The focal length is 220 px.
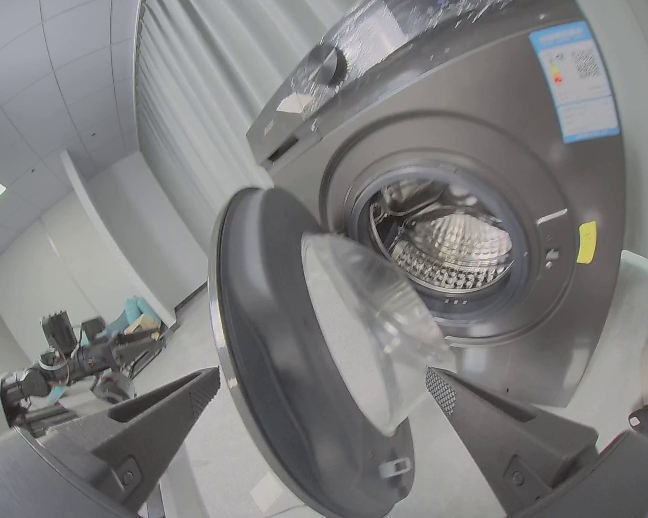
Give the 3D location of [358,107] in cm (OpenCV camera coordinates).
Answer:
(4.7, -20.5, 26.3)

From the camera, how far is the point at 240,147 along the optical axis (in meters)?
1.31

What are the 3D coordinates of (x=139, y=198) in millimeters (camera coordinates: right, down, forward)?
(-2607, -859, 2497)

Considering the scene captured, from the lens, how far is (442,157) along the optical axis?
249 millimetres

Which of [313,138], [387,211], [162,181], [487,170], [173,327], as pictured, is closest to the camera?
[487,170]

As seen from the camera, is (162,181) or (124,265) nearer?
(124,265)

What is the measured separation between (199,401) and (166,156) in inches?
116.20

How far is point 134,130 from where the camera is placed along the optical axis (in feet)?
6.94

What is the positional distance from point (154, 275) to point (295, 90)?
3.23 meters

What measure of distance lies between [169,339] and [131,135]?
107.86 inches

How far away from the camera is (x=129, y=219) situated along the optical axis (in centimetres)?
237.1

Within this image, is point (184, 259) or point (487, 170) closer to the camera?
point (487, 170)

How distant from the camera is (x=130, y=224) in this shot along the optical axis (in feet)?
7.82

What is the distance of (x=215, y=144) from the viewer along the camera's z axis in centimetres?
144.2

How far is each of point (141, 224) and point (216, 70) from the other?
8.290ft

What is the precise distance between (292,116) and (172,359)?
84.47 inches

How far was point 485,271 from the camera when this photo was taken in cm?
45.9

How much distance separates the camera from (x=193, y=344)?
65.31 inches

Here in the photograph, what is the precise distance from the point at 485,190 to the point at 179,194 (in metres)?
3.21

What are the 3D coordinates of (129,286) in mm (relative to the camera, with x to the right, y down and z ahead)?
(-2309, 333, 2087)

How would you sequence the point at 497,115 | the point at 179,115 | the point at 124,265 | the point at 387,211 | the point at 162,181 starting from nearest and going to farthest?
the point at 497,115, the point at 387,211, the point at 179,115, the point at 124,265, the point at 162,181

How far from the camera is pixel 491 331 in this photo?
34.4 cm

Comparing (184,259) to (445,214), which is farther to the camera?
(184,259)
